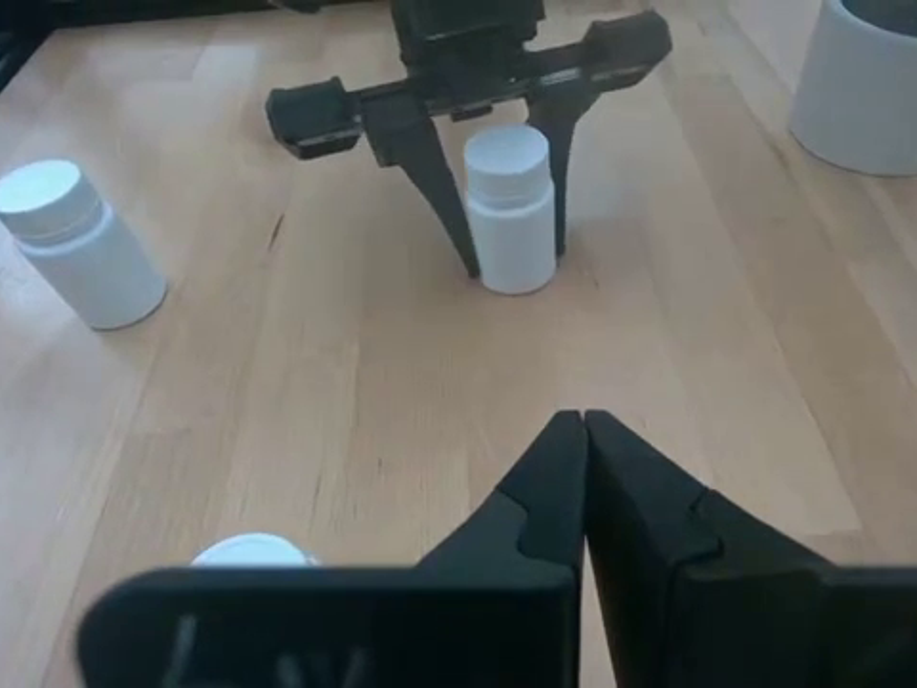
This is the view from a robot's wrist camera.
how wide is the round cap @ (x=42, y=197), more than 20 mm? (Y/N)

Y

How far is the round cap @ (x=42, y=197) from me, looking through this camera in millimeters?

246

